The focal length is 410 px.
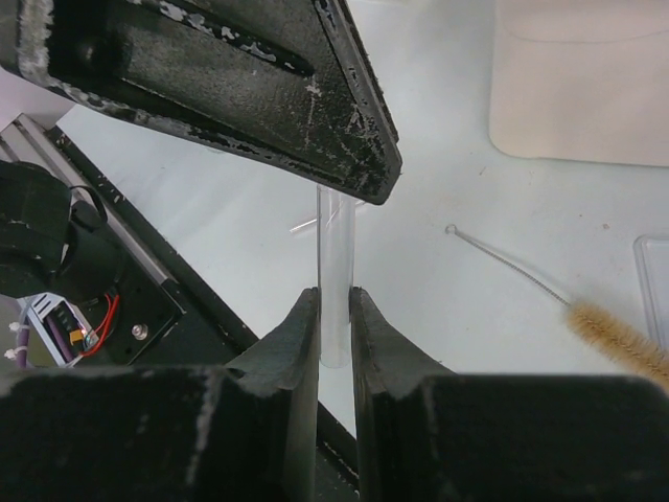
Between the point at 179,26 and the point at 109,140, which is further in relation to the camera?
the point at 109,140

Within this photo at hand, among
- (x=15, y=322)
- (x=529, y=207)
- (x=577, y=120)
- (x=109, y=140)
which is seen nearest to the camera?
(x=577, y=120)

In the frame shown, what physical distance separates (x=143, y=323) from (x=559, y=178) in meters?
0.382

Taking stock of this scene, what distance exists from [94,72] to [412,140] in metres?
0.328

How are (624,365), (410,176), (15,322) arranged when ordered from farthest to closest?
(15,322) → (410,176) → (624,365)

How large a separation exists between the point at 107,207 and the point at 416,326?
358mm

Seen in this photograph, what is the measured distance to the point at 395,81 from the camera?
41.7cm

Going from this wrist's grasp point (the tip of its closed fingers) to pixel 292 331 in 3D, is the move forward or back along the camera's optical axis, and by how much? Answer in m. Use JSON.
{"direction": "back", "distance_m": 0.047}

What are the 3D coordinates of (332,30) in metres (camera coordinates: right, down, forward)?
(-0.001, -0.049, 0.090)

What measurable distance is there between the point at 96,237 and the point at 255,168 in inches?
6.34

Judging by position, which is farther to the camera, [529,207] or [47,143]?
[47,143]

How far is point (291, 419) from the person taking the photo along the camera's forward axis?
0.198 feet

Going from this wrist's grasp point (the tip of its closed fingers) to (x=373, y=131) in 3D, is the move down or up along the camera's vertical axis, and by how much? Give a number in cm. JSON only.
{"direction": "up", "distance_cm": 4.7}

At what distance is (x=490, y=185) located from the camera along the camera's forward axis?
1.145 ft

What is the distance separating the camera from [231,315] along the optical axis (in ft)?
1.199

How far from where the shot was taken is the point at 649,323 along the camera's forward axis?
0.924 feet

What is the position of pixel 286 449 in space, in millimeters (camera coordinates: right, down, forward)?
(-7, 28, 58)

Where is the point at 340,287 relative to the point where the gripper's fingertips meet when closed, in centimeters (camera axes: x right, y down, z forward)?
(0.1, -0.6, -1.1)

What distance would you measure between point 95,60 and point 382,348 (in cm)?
8.9

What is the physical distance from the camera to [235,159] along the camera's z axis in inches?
16.80

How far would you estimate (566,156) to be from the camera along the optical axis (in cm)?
33.2

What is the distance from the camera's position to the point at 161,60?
0.092 metres

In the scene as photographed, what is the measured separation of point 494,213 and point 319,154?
271mm

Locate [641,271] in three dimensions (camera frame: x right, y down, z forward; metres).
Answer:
(0.221, 0.013, 0.295)

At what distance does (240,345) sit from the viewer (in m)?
0.352

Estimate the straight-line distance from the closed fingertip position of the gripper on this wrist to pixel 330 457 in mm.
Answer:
199

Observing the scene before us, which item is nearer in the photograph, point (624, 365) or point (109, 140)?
point (624, 365)
